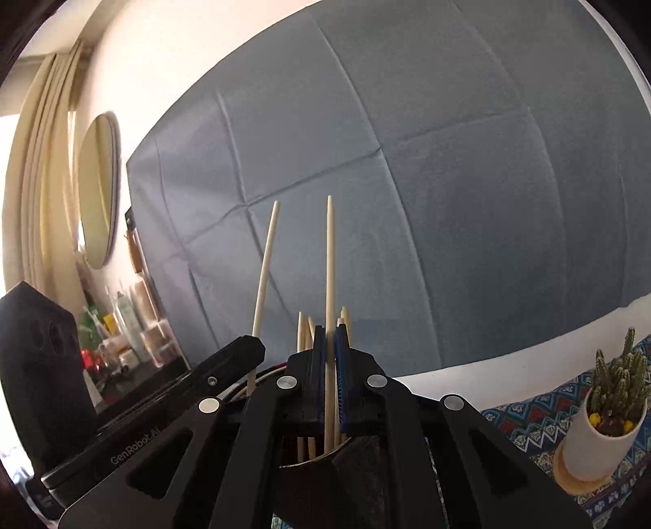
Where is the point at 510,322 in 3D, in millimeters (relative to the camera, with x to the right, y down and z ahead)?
(245, 67, 258)

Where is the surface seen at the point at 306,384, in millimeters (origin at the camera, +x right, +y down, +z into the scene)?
(-6, 40, 82)

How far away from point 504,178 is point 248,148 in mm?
349

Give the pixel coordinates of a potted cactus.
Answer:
(606,411)

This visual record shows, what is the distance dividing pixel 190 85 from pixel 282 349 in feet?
1.780

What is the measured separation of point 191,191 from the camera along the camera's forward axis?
1.296 ft

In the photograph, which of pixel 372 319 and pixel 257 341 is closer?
pixel 257 341

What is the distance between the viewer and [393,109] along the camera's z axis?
9.81 inches

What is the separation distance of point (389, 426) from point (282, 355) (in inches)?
14.64

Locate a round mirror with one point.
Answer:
[97, 191]

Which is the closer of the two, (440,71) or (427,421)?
(427,421)

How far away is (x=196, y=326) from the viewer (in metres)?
0.486

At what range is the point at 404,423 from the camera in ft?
0.198

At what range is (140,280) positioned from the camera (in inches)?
20.39

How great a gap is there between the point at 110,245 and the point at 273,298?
2.171 ft

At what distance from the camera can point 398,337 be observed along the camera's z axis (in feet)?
1.054

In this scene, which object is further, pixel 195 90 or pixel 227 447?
pixel 195 90

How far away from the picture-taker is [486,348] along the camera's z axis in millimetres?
280

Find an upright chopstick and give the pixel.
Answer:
(329,265)

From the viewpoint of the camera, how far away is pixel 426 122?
0.239 metres
